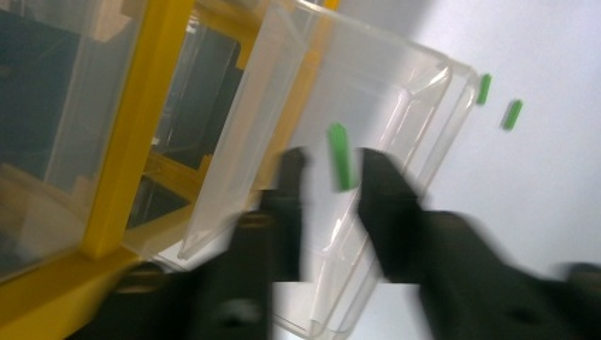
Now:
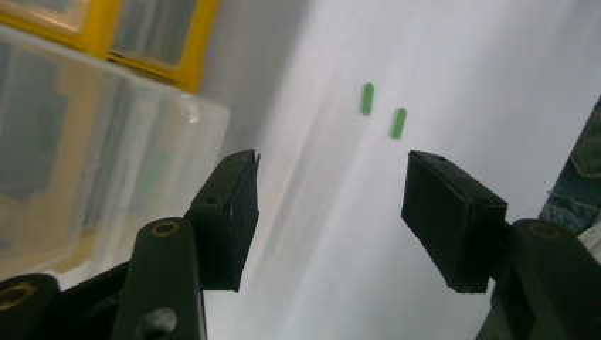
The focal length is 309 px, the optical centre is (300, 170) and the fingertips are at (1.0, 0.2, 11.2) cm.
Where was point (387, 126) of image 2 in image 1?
[500, 117]
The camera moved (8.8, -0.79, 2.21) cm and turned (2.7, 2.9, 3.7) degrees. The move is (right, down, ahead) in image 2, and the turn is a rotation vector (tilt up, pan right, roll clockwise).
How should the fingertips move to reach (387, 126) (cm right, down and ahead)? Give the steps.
Match in image 1: (500, 117)
Lens distortion: small
Corrected for the turn = (500, 117) rotated by (-2.7, -2.9, -3.7) degrees = (474, 121)
Shift in x = 474 - 387 = 87 px
Pixels from centre = 474 - 300 = 174 px
Depth = (focal length · move right - pixels from centre · move ahead) / shift = (309 · 8.8 - 174 · 2.21) / 87 = (2719.2 - 384.54) / 87 = 2334.66 / 87 = 26.8 cm
Right of the camera = (x - centre x) · depth / focal length = (387 - 300) · 26.8 / 309 = 7.5 cm
Down from the camera = (y - centre y) · depth / focal length = (126 - 170) · 26.8 / 309 = -3.8 cm
Offset = (right, down, depth) - fingertips = (7.5, -3.8, 26.8) - (1.0, 0.2, 11.2) = (6.5, -4.0, 15.6) cm
Between the fingers? no
